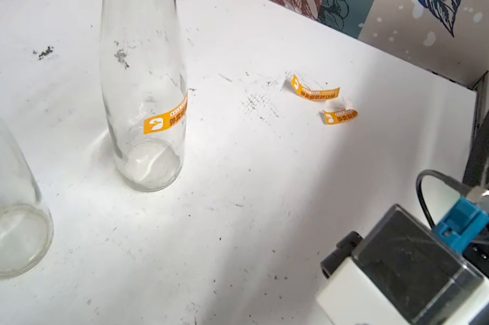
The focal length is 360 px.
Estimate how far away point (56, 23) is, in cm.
54.7
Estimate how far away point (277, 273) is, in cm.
35.9
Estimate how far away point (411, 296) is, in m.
0.116
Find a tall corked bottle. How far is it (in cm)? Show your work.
Location: (142, 39)
Opposite edges: (103, 7), (174, 0)
Span in pixels = sqrt((174 - 103)^2 + (7 - 0)^2) = 71 px
True span: about 5.0 cm
Distance from the camera = focal length * true span / span in pixels = 360 * 5.0 / 71 = 25.4 cm
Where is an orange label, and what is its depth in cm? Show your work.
Location: (163, 121)
Opposite edges: (143, 133), (187, 105)
Span in pixels = sqrt((187 - 143)^2 + (133 - 105)^2) = 52 px
True span: about 4.5 cm
Distance from the camera = focal length * true span / span in pixels = 360 * 4.5 / 52 = 31.2 cm
